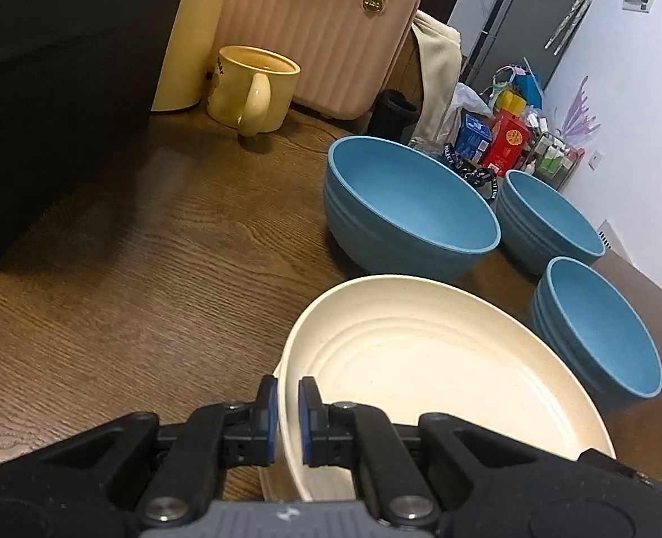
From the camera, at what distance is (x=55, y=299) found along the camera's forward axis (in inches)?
8.37

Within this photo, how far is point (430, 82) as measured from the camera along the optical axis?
2.341 feet

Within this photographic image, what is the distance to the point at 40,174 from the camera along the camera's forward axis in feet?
0.763

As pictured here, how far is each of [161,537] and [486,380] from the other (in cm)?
21.9

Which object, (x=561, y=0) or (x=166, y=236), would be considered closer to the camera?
(x=166, y=236)

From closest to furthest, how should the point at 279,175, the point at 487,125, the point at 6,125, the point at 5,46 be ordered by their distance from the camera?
the point at 5,46 < the point at 6,125 < the point at 279,175 < the point at 487,125

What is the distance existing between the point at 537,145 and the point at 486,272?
5.830 ft

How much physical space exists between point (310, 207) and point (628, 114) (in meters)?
1.901

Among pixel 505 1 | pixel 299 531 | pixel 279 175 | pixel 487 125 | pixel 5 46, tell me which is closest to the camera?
pixel 299 531

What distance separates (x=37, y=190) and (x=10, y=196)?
31mm

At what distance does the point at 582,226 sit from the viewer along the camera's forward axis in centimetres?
46.7

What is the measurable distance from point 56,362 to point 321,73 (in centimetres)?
45.8

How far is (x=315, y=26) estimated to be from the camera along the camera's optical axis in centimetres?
46.4

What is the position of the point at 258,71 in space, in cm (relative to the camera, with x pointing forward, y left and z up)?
(39.6, 7.2, 20.6)

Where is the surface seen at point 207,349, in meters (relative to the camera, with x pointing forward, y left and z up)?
(0.231, 0.071, -0.046)

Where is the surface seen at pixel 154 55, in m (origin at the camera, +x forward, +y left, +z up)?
(0.327, 0.159, 0.201)

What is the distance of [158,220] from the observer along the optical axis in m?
0.296

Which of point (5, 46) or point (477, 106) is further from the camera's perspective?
point (477, 106)

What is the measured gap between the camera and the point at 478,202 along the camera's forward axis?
35.1 centimetres

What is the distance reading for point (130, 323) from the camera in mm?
223

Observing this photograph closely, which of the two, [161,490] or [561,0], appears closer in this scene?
[161,490]

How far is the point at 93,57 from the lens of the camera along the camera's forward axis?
23.5cm

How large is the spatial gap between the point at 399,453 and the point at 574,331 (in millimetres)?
232
